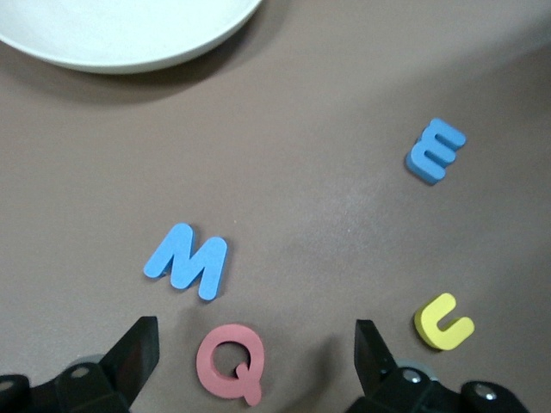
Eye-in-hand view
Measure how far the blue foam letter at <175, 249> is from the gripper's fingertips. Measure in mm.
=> 60 mm
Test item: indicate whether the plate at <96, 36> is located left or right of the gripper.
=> left
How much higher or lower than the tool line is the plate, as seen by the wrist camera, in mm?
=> 168 mm up
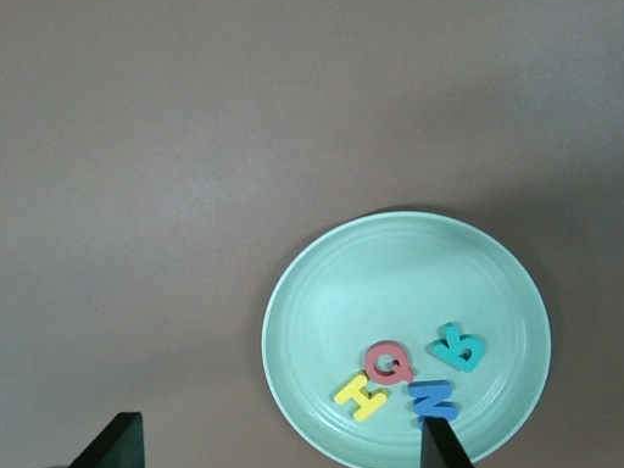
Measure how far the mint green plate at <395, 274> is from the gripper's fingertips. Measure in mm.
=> 199 mm
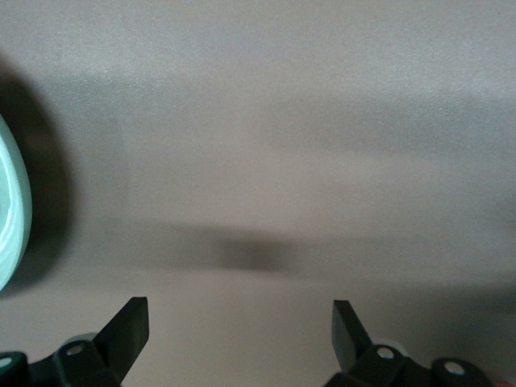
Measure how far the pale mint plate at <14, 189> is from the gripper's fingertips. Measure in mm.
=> 143 mm
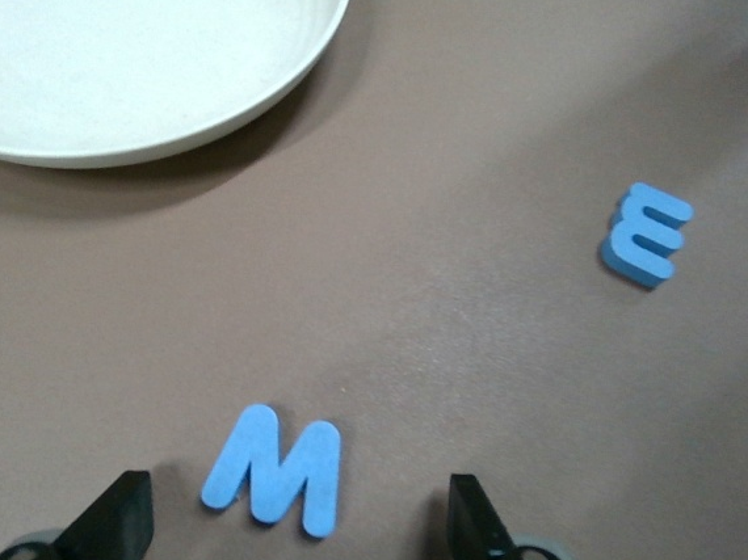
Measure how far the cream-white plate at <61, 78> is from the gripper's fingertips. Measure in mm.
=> 189 mm
